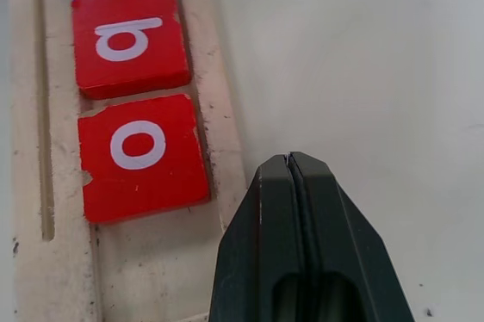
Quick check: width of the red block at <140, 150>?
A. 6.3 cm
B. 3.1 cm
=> B
